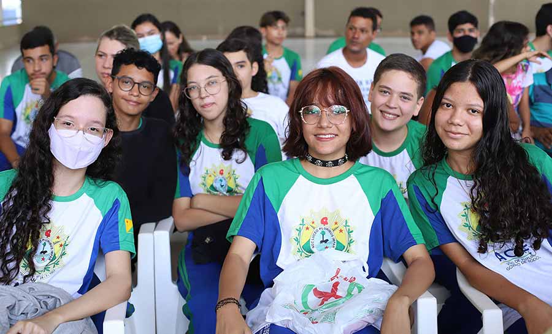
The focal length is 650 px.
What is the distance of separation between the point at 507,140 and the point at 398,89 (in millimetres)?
808

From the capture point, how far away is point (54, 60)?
455cm

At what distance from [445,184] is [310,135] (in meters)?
0.55

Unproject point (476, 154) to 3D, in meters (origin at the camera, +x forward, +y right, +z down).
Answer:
(2.34, 0.72, -0.04)

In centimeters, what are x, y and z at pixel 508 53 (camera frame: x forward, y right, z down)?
(439, 157, -77)

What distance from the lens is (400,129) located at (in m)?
3.06

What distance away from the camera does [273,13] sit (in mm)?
6859

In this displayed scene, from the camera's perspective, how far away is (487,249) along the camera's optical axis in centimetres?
234

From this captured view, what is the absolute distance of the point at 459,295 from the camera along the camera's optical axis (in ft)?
8.30

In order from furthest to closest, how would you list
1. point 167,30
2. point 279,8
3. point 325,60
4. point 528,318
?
point 279,8 > point 167,30 > point 325,60 > point 528,318

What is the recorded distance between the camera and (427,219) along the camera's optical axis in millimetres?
2436

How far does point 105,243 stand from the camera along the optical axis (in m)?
2.32

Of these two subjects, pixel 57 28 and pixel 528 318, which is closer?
pixel 528 318

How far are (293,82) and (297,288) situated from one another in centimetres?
413

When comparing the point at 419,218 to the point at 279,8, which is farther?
the point at 279,8

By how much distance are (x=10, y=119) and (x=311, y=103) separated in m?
2.66

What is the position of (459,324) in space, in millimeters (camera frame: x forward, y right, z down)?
(2465, 696, 597)

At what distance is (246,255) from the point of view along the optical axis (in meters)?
2.29

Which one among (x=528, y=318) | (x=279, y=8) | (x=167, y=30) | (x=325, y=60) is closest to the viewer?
(x=528, y=318)

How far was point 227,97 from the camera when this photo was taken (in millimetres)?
3080

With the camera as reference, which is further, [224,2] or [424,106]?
[224,2]

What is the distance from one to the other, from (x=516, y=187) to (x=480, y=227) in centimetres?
19

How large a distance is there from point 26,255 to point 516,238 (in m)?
1.72
